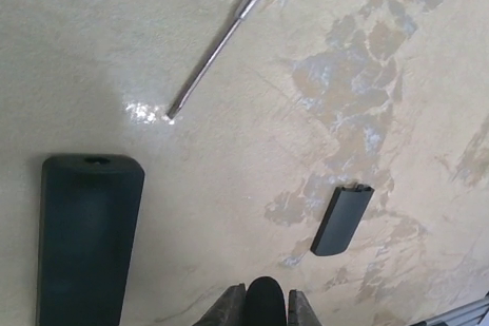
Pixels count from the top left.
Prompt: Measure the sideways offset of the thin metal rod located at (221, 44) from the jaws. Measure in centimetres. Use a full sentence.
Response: The side offset from the fingertips to the thin metal rod located at (221, 44) works out to 2.0 cm to the left.

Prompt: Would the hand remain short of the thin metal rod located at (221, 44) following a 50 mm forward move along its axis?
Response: Yes

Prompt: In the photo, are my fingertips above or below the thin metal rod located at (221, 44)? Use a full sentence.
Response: In the photo, the fingertips are below the thin metal rod located at (221, 44).

